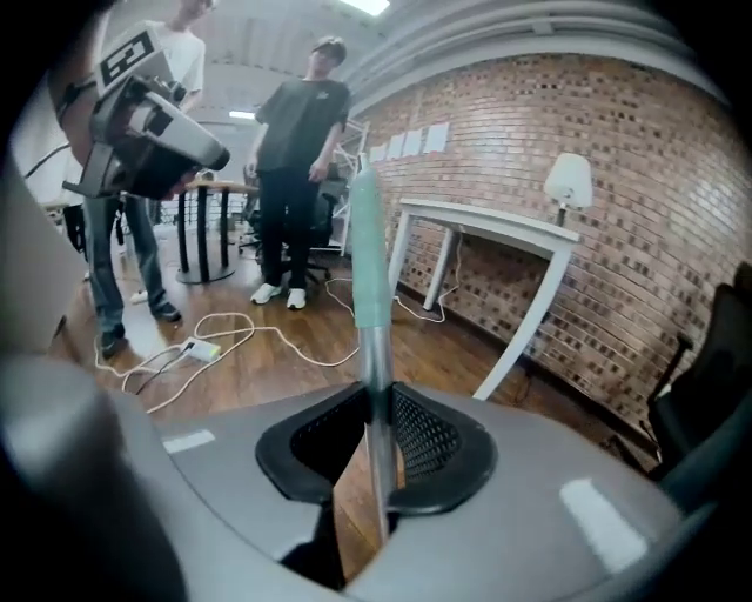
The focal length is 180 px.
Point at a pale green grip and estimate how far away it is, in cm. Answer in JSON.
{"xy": [371, 298], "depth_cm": 9.6}
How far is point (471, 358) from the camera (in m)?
0.968
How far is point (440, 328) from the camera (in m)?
1.227
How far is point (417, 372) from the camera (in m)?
0.797
